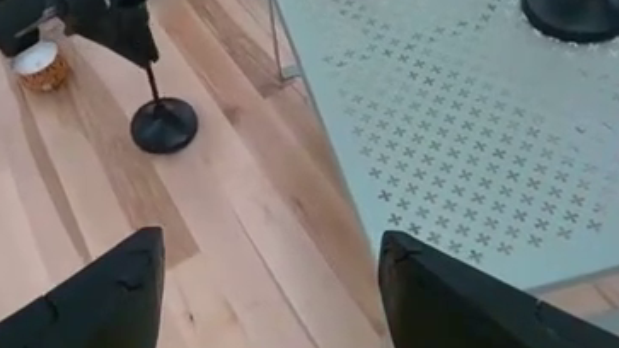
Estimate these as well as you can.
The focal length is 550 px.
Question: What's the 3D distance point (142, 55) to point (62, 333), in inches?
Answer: 17.3 in.

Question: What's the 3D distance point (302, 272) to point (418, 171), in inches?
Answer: 6.7 in.

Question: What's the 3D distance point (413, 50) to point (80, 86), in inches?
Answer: 15.3 in.

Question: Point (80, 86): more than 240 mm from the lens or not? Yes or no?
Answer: Yes.

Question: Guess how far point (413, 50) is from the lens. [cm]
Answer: 38.9 cm.

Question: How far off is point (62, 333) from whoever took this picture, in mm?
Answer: 61 mm.

